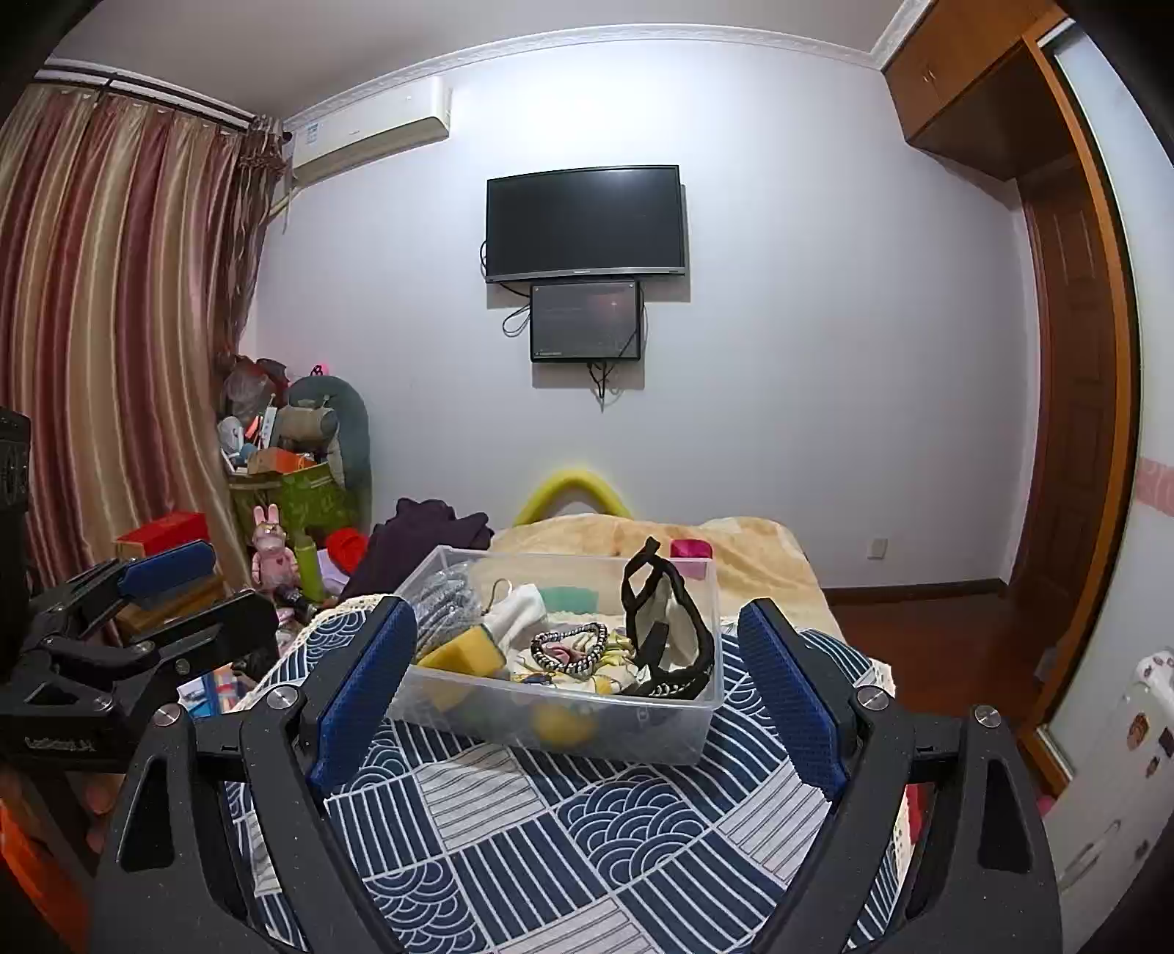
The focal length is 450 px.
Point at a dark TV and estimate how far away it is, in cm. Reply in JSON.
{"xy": [585, 222], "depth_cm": 142.2}
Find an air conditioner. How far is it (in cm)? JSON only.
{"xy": [367, 133], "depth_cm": 136.1}
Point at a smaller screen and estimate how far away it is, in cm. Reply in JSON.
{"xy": [585, 320], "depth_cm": 151.3}
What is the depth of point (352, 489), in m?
1.742
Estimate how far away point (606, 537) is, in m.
0.902
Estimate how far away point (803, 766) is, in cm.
7.4
